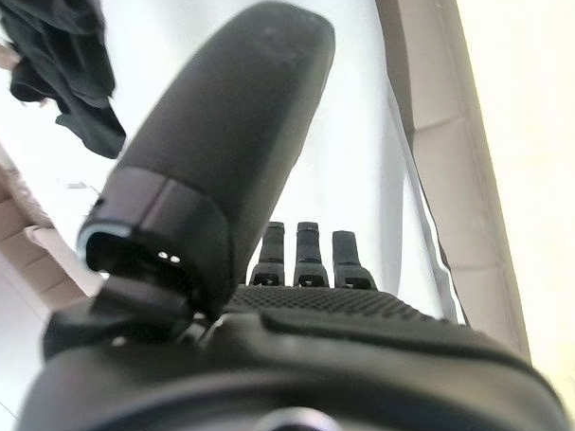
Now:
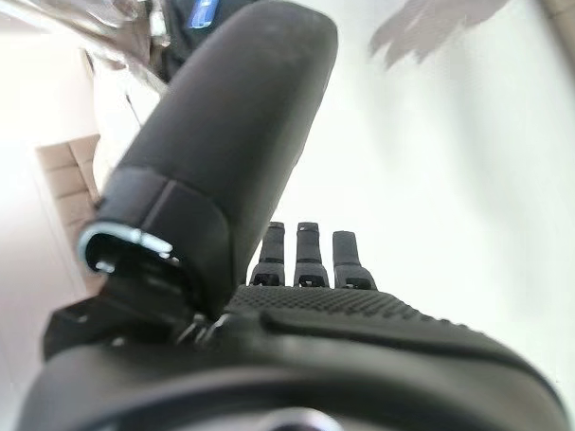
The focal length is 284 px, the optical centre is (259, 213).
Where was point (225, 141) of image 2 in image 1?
on the gripper
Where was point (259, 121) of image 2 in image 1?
on the gripper
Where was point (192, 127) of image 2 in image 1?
on the gripper
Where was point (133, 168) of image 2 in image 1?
on the gripper
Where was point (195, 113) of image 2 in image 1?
on the gripper
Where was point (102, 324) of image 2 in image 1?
on the gripper
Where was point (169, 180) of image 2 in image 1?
on the gripper
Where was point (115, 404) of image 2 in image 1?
on the gripper
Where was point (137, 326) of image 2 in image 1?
on the gripper
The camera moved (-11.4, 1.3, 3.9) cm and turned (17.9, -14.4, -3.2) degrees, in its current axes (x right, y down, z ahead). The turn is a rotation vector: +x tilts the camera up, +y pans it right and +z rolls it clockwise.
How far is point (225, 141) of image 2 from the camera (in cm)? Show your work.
Match in image 1: it moves with the camera, so can't triangulate
Depth ~ 5.3 cm
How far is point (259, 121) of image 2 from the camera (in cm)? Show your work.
Match in image 1: it moves with the camera, so can't triangulate
Depth ~ 5.8 cm
